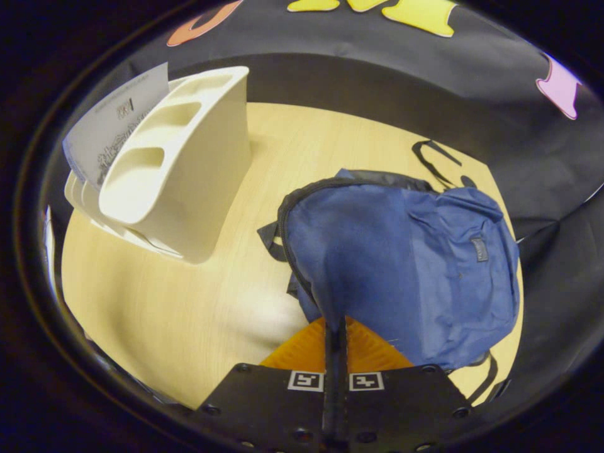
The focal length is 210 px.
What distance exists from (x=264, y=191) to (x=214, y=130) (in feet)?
0.526

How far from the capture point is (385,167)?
1.261 ft

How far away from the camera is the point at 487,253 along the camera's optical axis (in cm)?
24.0

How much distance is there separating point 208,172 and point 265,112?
36.0 cm

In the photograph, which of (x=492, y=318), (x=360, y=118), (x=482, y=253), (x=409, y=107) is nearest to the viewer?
(x=492, y=318)

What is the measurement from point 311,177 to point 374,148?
0.180 metres

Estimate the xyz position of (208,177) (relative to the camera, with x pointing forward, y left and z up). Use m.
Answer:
(0.220, 0.110, 0.066)

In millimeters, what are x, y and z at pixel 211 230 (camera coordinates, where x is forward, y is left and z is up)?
(266, 125, -3)

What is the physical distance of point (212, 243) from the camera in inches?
10.90

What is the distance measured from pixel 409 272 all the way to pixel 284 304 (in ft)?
0.548

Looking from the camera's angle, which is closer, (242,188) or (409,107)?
(242,188)

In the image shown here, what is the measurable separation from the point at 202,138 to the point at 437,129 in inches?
21.96

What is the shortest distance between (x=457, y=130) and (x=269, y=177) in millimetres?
504

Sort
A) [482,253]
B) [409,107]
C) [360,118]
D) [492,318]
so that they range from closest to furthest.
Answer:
[492,318] < [482,253] < [409,107] < [360,118]

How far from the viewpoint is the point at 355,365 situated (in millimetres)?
74

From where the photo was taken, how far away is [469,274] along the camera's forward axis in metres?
0.227

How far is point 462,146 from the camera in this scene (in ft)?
1.426

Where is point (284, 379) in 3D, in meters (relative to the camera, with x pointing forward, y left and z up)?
(0.062, 0.010, -0.069)

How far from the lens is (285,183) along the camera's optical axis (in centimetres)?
35.0

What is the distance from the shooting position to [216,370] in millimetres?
198

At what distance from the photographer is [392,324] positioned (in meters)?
0.185

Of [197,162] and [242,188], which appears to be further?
[242,188]

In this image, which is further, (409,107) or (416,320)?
(409,107)
